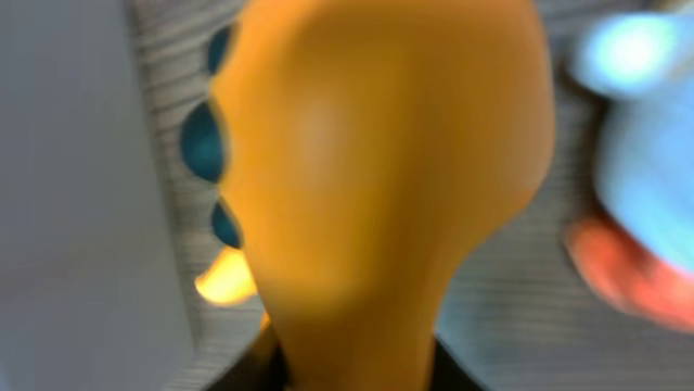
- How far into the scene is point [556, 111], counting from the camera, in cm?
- 13.0 cm
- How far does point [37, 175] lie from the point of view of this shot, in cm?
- 12.2 cm
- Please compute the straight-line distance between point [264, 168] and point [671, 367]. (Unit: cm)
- 19.1 cm
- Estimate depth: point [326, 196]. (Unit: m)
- 0.062 m
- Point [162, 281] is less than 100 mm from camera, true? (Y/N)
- N
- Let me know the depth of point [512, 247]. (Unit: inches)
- 5.8 in
